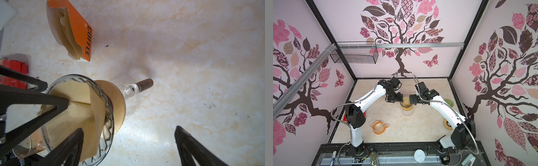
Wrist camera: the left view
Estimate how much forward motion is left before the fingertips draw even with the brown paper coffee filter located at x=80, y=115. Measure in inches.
2
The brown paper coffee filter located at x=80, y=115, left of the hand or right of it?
left
